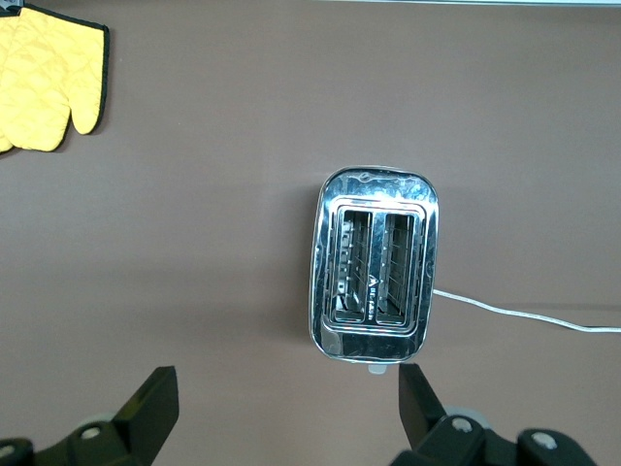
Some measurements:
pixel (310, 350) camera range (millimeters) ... 650
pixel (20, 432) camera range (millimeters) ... 655
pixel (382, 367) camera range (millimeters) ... 516
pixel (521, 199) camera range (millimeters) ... 640
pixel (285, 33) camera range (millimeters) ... 627
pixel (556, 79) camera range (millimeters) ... 631
